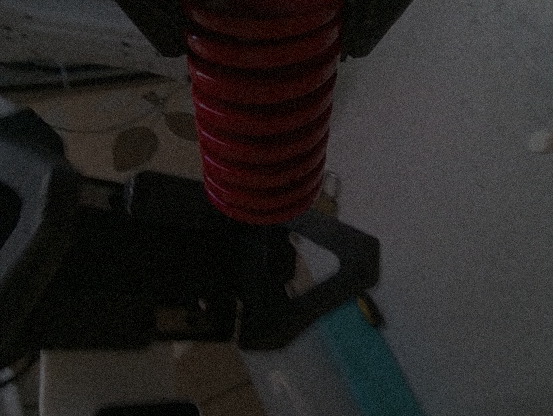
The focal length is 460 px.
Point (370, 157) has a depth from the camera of 50 centimeters.
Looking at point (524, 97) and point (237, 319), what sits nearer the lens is point (237, 319).
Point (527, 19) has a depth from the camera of 32 centimeters.
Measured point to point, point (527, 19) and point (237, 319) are 30 centimeters apart.
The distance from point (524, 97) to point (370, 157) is 18 centimeters.
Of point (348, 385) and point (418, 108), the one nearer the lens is point (418, 108).
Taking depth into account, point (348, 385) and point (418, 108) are 30 centimeters apart.
